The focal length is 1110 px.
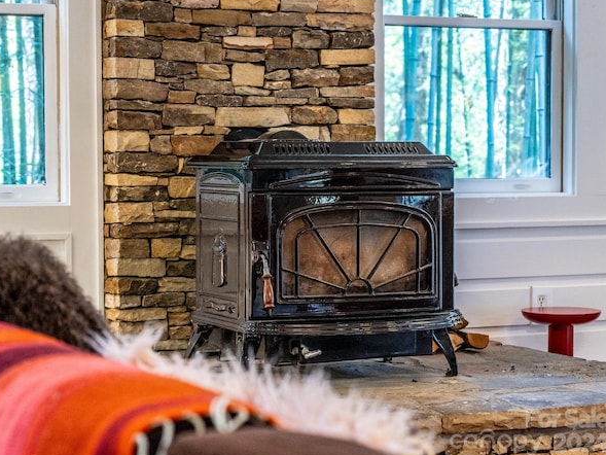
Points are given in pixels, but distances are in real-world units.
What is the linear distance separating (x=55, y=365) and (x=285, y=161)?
2.75 meters

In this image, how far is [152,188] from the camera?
3.75m

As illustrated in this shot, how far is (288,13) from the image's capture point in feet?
12.8

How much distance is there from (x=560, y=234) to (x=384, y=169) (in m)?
1.36

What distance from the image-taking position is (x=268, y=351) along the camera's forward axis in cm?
327

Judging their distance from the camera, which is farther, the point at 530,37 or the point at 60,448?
the point at 530,37

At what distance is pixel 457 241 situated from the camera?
431 cm

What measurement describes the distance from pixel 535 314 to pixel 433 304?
0.77 m

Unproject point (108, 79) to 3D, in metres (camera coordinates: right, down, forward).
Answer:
(-0.65, -0.50, 3.74)

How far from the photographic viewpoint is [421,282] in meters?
3.51

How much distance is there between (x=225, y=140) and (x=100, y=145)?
1.42 feet

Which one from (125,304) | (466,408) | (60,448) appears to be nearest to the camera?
(60,448)

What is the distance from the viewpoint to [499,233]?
4383 millimetres

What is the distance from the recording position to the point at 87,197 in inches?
150

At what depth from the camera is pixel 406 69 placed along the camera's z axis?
435cm

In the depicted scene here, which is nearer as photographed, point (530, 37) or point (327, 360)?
point (327, 360)

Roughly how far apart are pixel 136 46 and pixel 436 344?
4.60 ft

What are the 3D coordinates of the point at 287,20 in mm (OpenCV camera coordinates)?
(-54, -728, 3907)

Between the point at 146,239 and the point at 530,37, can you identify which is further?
the point at 530,37

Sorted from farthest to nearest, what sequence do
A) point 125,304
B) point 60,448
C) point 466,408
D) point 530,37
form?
point 530,37 → point 125,304 → point 466,408 → point 60,448

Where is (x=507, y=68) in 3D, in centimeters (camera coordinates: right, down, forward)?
(83, -64, 451)

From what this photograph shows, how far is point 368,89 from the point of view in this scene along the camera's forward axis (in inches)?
159

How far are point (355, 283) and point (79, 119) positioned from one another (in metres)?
1.13
